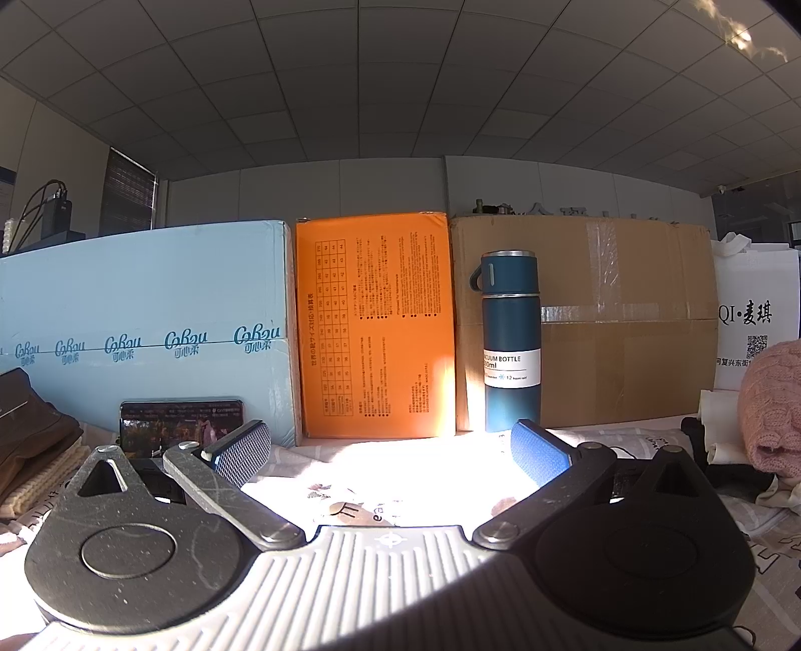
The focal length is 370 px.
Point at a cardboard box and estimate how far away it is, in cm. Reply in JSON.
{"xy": [630, 295], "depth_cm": 41.4}
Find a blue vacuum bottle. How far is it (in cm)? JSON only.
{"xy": [510, 286], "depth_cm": 36.8}
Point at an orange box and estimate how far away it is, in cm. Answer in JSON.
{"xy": [374, 276], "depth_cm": 45.6}
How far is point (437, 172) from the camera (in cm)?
395.0
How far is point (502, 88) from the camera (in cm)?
242.8
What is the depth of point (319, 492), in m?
0.264
